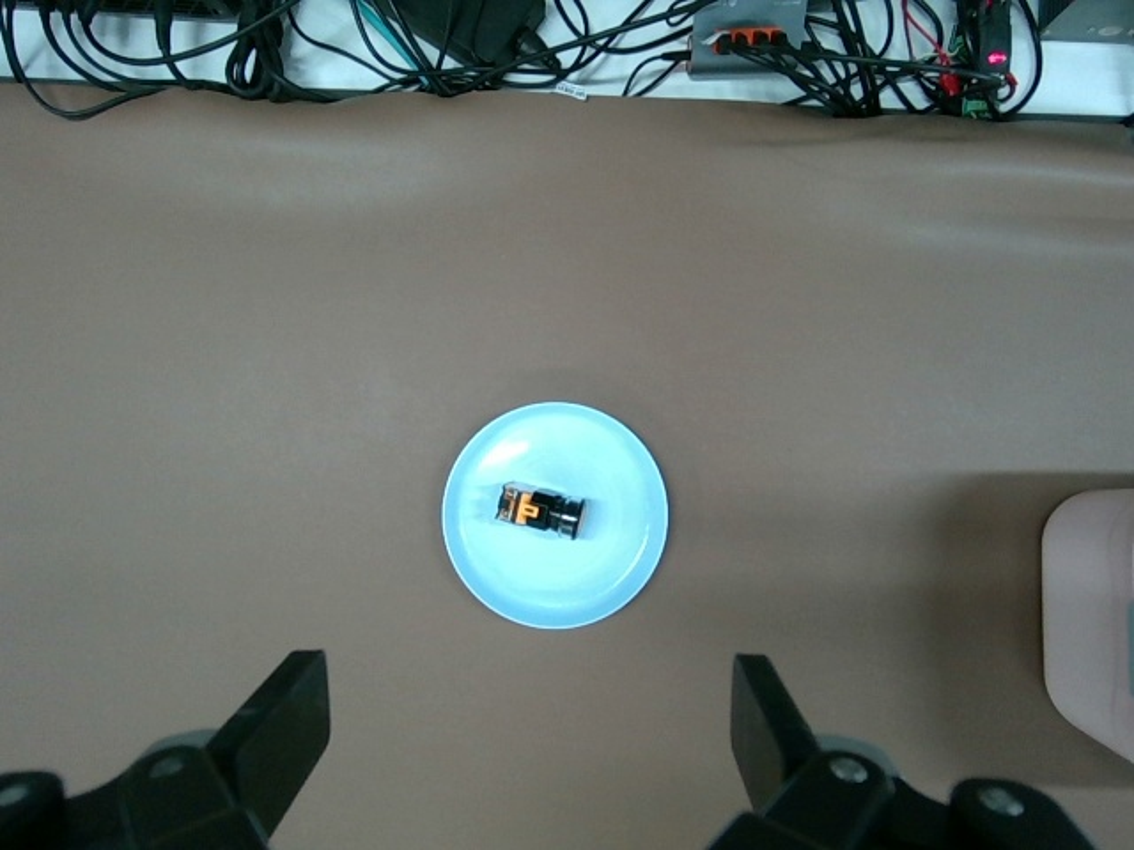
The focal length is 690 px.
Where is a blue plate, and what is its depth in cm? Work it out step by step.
Pixel: (541, 579)
Opposite edges: (555, 402), (555, 627)
Apparent span = 627 - 402 = 225 px
Physical span ≈ 18.5 cm
Depth = focal length × physical span / apparent span = 690 × 18.5 / 225 = 56.7 cm
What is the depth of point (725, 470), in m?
0.581
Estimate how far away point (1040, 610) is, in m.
0.568
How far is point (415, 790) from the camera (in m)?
0.570
